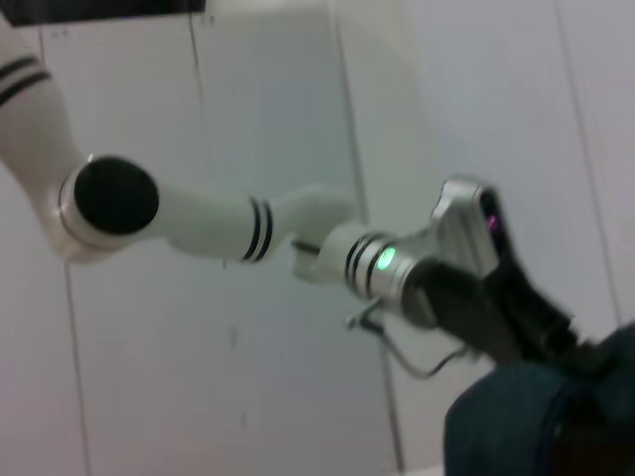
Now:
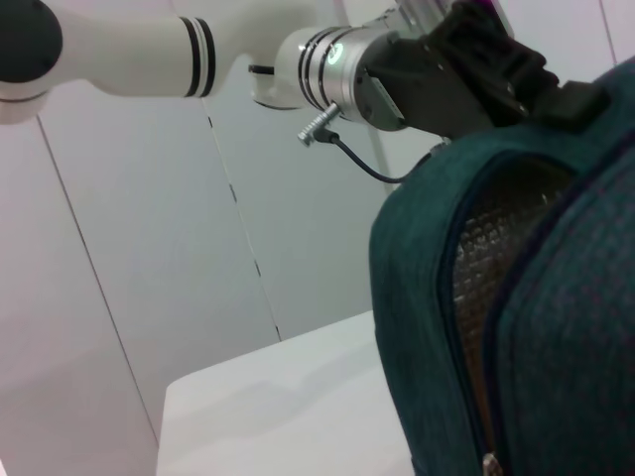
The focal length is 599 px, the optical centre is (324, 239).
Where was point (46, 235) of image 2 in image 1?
[41, 354]
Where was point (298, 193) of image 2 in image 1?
[294, 347]
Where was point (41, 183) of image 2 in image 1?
[49, 303]
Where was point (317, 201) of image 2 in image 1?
[312, 358]
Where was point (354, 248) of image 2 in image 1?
[341, 410]
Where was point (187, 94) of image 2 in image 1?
[242, 259]
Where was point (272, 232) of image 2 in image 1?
[263, 382]
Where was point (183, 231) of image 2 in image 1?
[175, 369]
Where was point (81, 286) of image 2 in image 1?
[63, 410]
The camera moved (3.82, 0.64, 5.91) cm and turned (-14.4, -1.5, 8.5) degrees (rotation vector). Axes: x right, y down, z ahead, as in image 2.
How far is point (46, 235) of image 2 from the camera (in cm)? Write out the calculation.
In image 1: (41, 354)
Lens distortion: small
With the camera's turn undone = (41, 354) rotated by (14.4, 1.5, -8.5) degrees = (75, 240)
Parallax in x = 75 − 46 = 29 px
Pixels from centre = 75 − 324 = -249 px
Depth = (focal length × move right − pixels from centre × move ahead) / parallax = (599 × 3.82 − (-249) × 5.91) / 29 = (2288.18 − (-1471.59)) / 29 = 3759.77 / 29 = 129.6 cm
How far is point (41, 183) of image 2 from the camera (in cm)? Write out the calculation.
In image 1: (49, 303)
Lens distortion: small
With the camera's turn undone = (49, 303) rotated by (14.4, 1.5, -8.5) degrees = (70, 191)
Parallax in x = 70 − 41 = 29 px
Pixels from centre = 70 − 324 = -254 px
Depth = (focal length × move right − pixels from centre × move ahead) / parallax = (599 × 3.82 − (-254) × 5.91) / 29 = (2288.18 − (-1501.14)) / 29 = 3789.32 / 29 = 130.7 cm
